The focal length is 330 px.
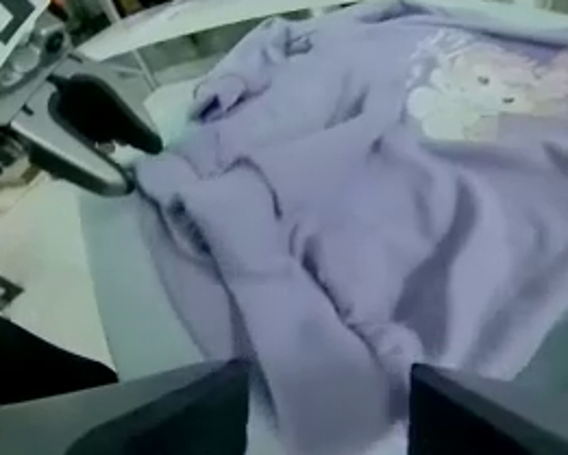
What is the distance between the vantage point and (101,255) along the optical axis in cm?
26.2

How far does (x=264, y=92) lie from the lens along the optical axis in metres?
0.344

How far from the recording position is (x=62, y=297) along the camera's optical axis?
51.02 inches

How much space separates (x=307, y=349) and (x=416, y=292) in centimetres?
6.1

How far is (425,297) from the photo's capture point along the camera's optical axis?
150 mm

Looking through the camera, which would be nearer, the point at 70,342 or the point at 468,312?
the point at 468,312

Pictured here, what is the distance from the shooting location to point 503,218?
0.524ft

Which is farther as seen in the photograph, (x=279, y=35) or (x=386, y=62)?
(x=279, y=35)

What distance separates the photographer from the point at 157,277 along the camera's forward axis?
0.736ft

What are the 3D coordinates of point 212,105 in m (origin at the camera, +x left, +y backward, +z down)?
(0.081, -0.348, -0.133)

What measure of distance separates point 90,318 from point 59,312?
0.206 metres

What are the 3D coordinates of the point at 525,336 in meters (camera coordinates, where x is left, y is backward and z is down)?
(-0.099, -0.112, 0.047)

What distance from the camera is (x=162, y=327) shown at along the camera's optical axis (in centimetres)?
20.0

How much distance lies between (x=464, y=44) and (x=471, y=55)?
0.031 metres

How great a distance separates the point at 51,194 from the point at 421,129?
93.68 inches

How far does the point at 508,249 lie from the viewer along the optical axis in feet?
0.473

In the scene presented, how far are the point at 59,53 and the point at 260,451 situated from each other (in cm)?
29.7

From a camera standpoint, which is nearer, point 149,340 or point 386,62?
point 149,340

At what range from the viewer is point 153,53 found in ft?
6.259

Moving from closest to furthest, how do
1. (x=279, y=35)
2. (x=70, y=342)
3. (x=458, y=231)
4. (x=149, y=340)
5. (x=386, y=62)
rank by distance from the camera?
(x=458, y=231) → (x=149, y=340) → (x=386, y=62) → (x=279, y=35) → (x=70, y=342)

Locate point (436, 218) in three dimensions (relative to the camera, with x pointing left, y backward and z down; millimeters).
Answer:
(-89, -180, -5)

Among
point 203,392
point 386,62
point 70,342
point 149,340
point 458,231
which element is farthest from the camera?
point 70,342

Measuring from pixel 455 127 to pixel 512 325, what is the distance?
0.161 metres
